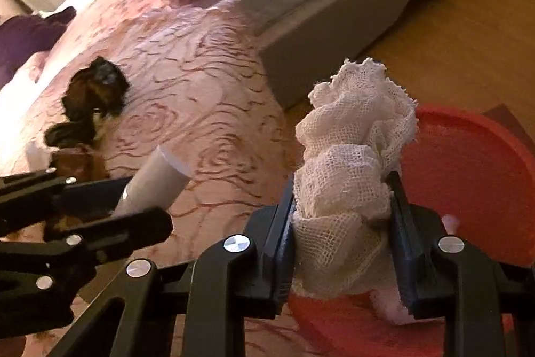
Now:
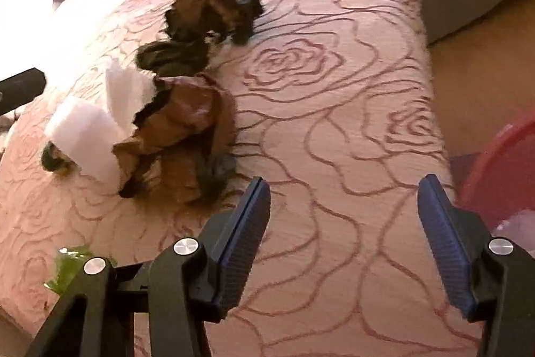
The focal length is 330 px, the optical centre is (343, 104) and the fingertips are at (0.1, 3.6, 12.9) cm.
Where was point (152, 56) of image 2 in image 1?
[53, 136]
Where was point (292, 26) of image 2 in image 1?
[150, 94]
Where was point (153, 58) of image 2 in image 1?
[54, 137]
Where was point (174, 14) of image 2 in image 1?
[67, 100]
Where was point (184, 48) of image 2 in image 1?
[75, 125]
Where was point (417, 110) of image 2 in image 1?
[219, 145]
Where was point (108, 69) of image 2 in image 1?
[26, 151]
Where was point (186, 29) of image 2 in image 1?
[77, 110]
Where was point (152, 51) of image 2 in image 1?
[53, 131]
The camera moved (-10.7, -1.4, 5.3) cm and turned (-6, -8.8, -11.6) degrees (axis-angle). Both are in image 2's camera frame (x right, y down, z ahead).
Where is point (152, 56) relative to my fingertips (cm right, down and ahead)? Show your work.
Match in image 1: (53, 136)
Lens distortion: too large to triangulate
Depth ≈ 22.7 cm
Right of the camera ≈ -15.1 cm
Down from the camera ≈ -3.7 cm
Offset = (right, down, depth) - fingertips = (-15.1, -3.7, 22.7) - (0.1, 3.6, 12.9) = (-15.2, -7.3, 9.8) cm
Between the fingers? no
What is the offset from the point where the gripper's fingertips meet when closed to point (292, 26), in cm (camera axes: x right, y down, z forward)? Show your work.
Match in image 1: (150, 94)
Lens distortion: too large to triangulate
Depth ≈ 28.5 cm
Right of the camera ≈ -4.6 cm
Down from the camera ≈ -6.9 cm
Offset = (right, down, depth) - fingertips = (-4.6, -6.9, 28.5) - (0.1, 3.6, 12.9) = (-4.7, -10.5, 15.6) cm
Between the fingers? no
